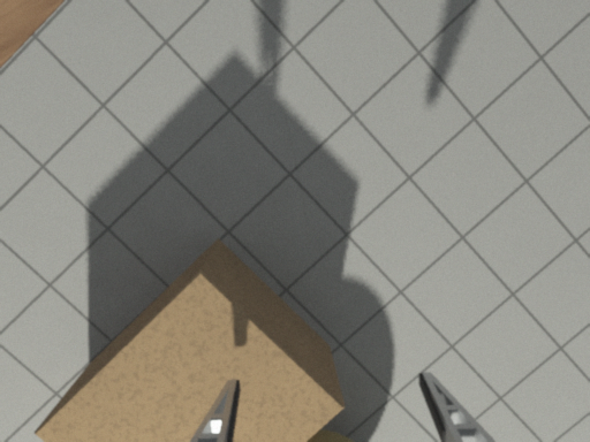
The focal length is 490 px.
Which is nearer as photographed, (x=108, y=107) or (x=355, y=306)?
(x=108, y=107)

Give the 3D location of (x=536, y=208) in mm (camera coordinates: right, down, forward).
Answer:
(123, -6, 248)

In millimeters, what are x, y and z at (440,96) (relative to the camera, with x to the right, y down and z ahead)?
(71, -61, 236)

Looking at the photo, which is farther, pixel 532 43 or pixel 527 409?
pixel 527 409

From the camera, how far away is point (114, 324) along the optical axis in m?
0.25

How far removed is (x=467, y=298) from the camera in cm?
25.5

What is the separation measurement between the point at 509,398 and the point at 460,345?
1.70 inches

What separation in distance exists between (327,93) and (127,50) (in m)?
0.10

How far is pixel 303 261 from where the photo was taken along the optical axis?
24.8cm

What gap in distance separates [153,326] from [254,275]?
0.214ft

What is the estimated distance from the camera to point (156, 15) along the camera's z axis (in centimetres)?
22.4

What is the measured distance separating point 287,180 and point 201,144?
0.04 metres

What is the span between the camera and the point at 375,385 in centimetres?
26.2

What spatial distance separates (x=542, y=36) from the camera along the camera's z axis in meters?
0.23

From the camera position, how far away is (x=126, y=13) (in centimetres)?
22.4

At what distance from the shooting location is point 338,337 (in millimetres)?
256

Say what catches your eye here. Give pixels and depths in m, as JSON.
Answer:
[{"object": "box", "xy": [199, 360], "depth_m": 0.192}]
